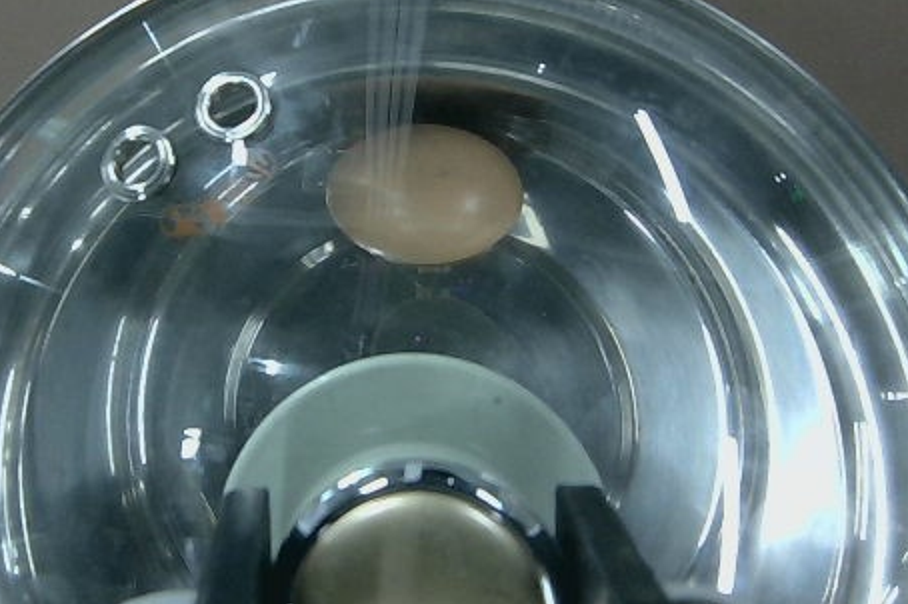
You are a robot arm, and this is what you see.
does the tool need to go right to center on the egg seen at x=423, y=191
yes
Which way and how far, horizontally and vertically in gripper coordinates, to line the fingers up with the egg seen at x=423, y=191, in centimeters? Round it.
right by 1cm and up by 5cm
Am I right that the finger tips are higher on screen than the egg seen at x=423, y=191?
no
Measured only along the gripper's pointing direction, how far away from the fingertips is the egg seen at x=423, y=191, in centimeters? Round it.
13cm
